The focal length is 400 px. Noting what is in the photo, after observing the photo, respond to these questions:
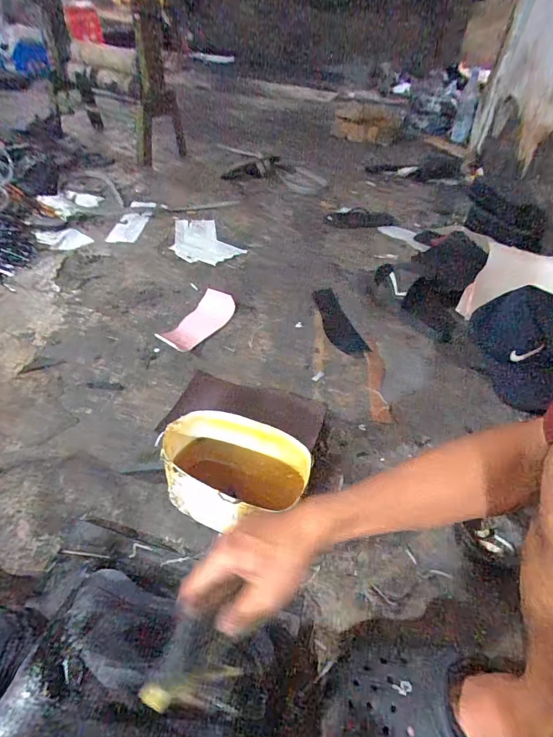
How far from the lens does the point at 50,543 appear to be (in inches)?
21.37

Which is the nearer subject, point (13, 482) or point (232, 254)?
point (13, 482)

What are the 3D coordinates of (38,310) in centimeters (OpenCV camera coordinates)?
(-54.1, -13.2, 90.3)

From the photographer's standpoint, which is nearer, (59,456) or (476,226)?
(59,456)

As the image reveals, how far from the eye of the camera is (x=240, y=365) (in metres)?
0.821

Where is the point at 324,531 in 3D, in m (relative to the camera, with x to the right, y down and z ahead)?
(0.044, 0.151, 0.367)

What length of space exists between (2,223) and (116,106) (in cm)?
77.9

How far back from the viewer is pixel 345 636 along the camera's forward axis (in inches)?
19.55

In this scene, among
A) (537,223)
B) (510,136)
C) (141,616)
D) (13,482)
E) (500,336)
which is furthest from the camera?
(537,223)

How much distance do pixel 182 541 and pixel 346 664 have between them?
255 millimetres

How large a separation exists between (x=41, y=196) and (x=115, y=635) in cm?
125.5

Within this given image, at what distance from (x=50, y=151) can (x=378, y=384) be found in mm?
1454

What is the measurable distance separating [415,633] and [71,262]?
1080mm

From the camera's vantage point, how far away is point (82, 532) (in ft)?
1.812

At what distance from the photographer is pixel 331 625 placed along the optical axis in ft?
1.654

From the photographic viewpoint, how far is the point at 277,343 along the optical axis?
0.884 metres

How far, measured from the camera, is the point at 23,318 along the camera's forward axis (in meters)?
0.885

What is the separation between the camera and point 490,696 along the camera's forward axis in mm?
390

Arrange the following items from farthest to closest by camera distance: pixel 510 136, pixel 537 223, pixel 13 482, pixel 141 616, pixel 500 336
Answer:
1. pixel 537 223
2. pixel 500 336
3. pixel 510 136
4. pixel 13 482
5. pixel 141 616

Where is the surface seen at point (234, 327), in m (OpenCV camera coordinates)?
(-0.097, -0.093, 0.913)

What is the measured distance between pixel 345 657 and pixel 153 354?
61.4 cm

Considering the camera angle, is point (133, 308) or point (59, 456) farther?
point (133, 308)

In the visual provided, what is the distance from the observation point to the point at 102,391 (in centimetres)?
74.2
